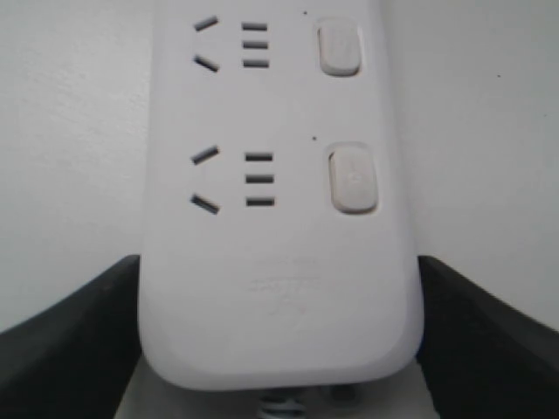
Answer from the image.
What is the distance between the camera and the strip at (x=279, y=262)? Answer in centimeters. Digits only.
10.3
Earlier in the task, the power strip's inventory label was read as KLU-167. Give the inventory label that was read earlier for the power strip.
KLU-167
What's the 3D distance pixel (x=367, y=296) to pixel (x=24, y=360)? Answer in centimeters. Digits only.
7.0
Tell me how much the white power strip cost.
The photo can't tell me what the power strip cost.
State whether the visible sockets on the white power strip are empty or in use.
Empty
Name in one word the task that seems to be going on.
Grasping
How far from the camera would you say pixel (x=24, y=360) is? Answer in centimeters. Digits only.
7.0
